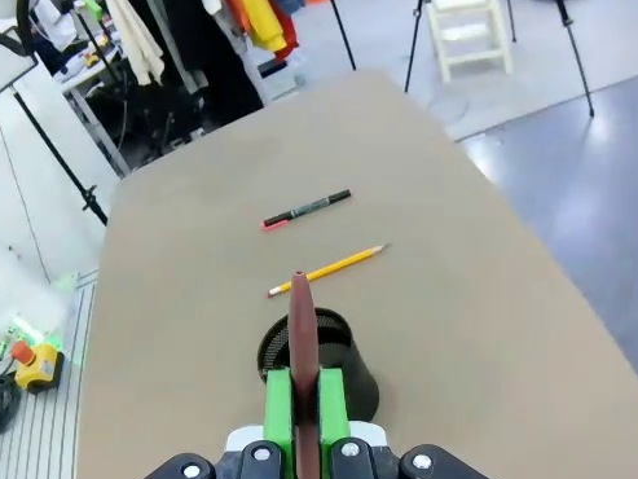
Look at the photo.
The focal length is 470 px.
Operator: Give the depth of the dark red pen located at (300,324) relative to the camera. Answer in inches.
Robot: approx. 5.1 inches
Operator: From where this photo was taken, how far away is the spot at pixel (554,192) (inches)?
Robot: approx. 70.2 inches
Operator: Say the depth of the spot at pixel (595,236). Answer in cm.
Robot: approx. 156.1 centimetres
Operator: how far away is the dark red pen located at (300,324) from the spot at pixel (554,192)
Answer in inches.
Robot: approx. 76.2 inches
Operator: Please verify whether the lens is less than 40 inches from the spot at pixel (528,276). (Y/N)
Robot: Y
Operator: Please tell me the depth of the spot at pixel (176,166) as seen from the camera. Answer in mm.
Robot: approx. 890 millimetres
